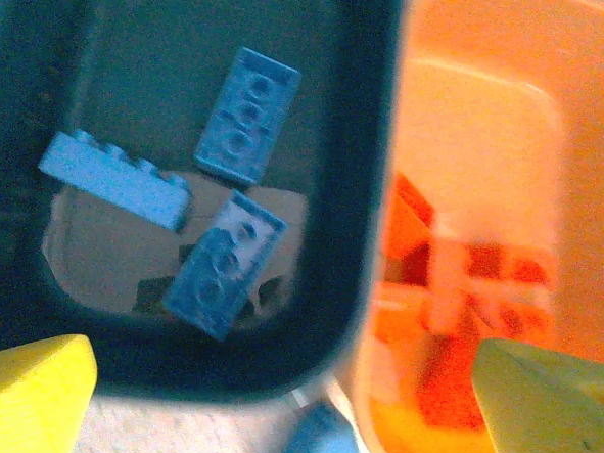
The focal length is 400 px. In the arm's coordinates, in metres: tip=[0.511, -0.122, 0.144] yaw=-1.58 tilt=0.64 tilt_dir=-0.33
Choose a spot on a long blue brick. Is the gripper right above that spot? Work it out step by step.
Long blue brick: pixel (207, 295)
Where the gripper would land: (236, 311)
Offset right in the picture ≈ -0.014 m
Offset up in the picture ≈ 0.008 m
Picture right, in the arm's axes = (cos(yaw), sin(yaw)) = (cos(-1.58), sin(-1.58)) = (-0.009, -1.000)
Picture up, in the arm's axes = (-sin(yaw), cos(yaw)) = (1.000, -0.009)
Move = offset right × picture right + offset up × picture up = -0.014 × (-0.009, -1.000) + 0.008 × (1.000, -0.009) = (0.008, 0.014) m
Target = tip + move = (0.511, -0.122) + (0.008, 0.014) = (0.519, -0.108) m
Length of the move = √(0.008² + 0.014²) = 0.016 m
Lined up (within 0.02 m)? 0.016 < 0.02, so yes
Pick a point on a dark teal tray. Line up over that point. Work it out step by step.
Dark teal tray: pixel (111, 51)
Where the gripper would land: (236, 311)
Offset right in the picture ≈ -0.068 m
Offset up in the picture ≈ 0.135 m
Picture right, in the arm's axes = (cos(yaw), sin(yaw)) = (cos(-1.58), sin(-1.58)) = (-0.009, -1.000)
Picture up, in the arm's axes = (-sin(yaw), cos(yaw)) = (1.000, -0.009)
Move = offset right × picture right + offset up × picture up = -0.068 × (-0.009, -1.000) + 0.135 × (1.000, -0.009) = (0.136, 0.067) m
Target = tip + move = (0.511, -0.122) + (0.136, 0.067) = (0.647, -0.055) m
Length of the move = √(0.136² + 0.067²) = 0.152 m
Lined up before the move (within 0.02 m)? 0.152 ≥ 0.02, so no
